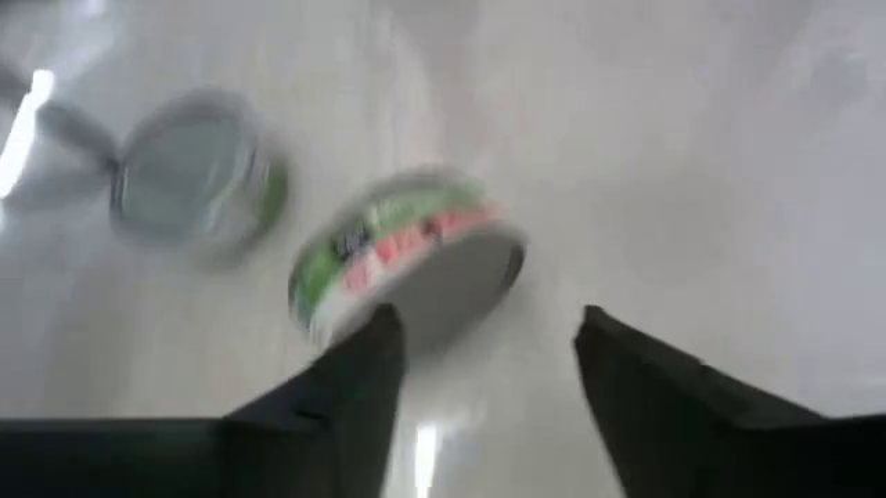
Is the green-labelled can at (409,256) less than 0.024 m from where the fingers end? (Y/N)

N

